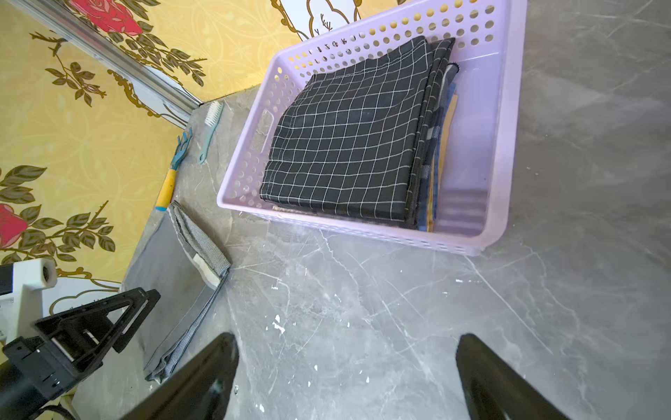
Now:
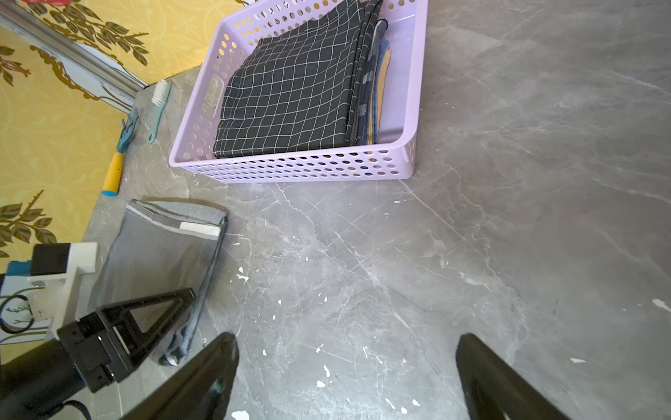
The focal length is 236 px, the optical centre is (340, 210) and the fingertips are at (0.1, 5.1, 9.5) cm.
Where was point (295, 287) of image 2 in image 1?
[334, 355]
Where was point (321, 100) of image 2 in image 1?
[377, 154]
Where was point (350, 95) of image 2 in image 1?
[413, 156]
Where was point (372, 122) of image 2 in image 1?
[434, 181]
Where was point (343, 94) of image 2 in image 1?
[405, 154]
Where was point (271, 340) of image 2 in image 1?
[304, 409]
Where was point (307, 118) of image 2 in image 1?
[360, 173]
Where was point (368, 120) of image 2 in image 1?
[430, 179]
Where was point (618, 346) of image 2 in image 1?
out of view
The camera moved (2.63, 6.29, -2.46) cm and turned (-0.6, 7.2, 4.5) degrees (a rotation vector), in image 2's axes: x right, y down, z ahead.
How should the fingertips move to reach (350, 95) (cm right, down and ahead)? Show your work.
Match in image 1: (413, 156)
Lens distortion: small, but non-square pixels can throw off triangulation
Depth ~ 26.1 cm
Right of the camera ~ 1.2 cm
Down from the camera ~ -11.9 cm
From the fingertips = (right, down, depth) - fingertips = (1.2, -11.9, 26.1) - (0.1, 5.1, 9.5) = (1.1, -17.0, 16.6) cm
Would the fingertips close on that exact spot? no
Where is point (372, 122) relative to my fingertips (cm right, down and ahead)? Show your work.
Match in image 1: (434, 181)
Lens distortion: small, but non-square pixels can throw off triangulation
Depth ~ 28.6 cm
Right of the camera ~ 4.0 cm
Down from the camera ~ -10.0 cm
From the fingertips = (right, down, depth) - fingertips = (4.0, -10.0, 28.6) - (0.1, 5.1, 9.5) = (3.9, -15.1, 19.1) cm
Would the fingertips close on that exact spot? no
